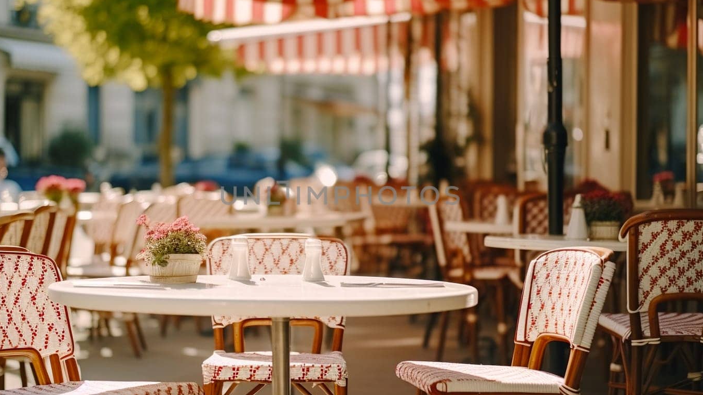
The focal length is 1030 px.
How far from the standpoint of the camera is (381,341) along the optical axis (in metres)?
7.14

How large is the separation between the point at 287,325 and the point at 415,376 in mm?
497

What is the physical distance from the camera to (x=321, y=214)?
819 cm

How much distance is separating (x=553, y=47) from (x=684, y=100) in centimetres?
257

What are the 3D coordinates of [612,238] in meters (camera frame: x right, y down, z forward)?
(1.21, 0.19, 4.81)

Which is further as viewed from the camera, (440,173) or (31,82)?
(31,82)

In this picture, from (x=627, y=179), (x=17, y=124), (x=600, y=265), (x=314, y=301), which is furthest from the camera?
(x=17, y=124)

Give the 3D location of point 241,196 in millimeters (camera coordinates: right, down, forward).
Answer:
(-2140, -25, 20052)

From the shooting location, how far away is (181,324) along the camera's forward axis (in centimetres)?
786

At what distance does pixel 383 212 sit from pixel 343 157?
32.0 meters

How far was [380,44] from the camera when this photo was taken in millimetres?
12966

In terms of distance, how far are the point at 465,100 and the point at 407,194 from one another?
2.52m

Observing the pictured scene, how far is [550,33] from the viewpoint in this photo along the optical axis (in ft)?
15.6

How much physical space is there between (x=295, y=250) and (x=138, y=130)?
2517 centimetres

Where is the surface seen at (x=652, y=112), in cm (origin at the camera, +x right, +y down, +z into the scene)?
(219, -62, 753)

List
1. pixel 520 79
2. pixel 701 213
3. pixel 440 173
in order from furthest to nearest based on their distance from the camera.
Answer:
1. pixel 440 173
2. pixel 520 79
3. pixel 701 213

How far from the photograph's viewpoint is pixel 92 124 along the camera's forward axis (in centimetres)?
2642

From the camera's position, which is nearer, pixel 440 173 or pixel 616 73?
pixel 616 73

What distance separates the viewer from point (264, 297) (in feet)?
9.05

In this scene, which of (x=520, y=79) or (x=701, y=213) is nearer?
(x=701, y=213)

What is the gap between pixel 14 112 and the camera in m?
23.4

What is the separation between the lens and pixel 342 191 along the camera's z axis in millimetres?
10343

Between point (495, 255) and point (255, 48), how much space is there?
493 cm
